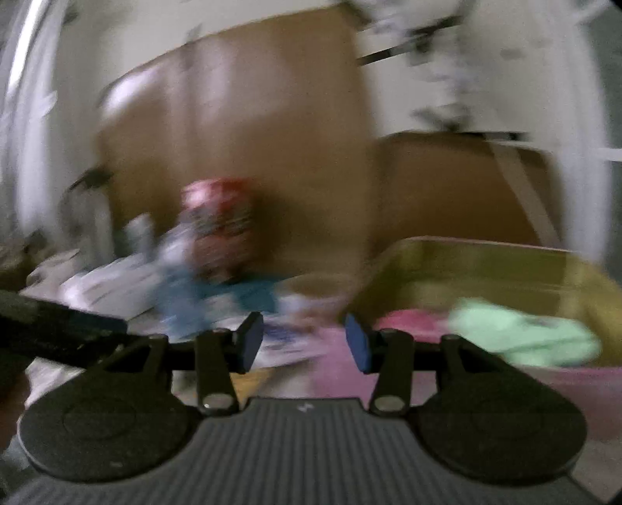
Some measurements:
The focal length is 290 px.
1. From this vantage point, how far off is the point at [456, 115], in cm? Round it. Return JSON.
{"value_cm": 42}
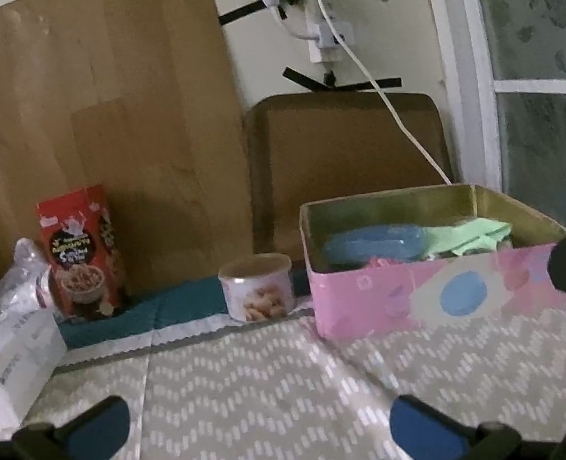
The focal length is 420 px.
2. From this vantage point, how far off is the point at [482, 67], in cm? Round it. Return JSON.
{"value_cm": 66}
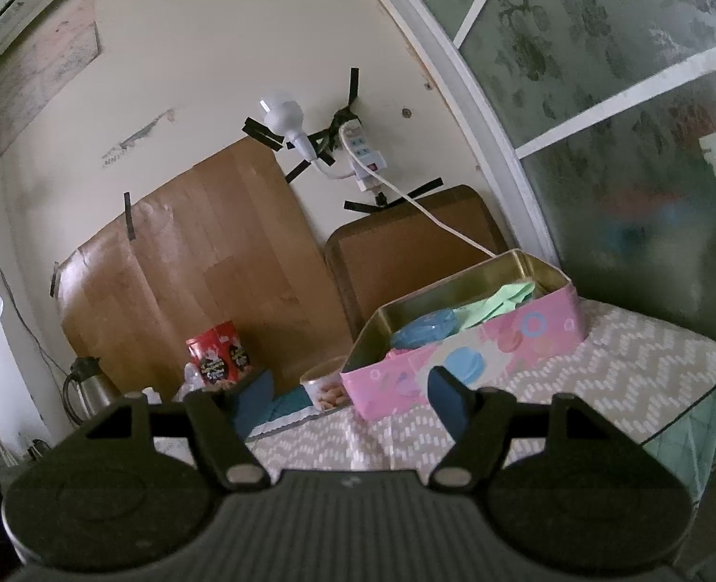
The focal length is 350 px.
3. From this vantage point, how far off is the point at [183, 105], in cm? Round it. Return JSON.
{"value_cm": 68}
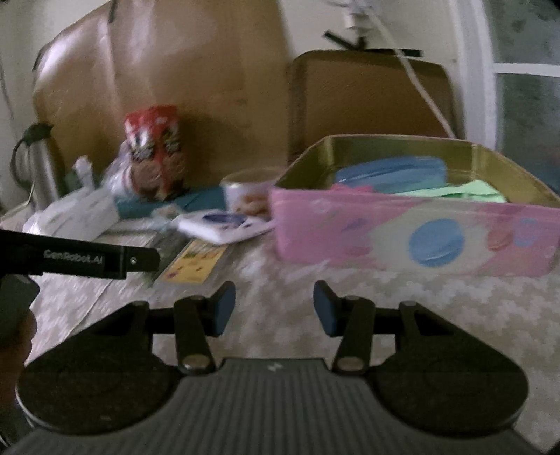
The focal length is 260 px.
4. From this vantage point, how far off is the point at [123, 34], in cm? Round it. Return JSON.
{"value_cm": 41}
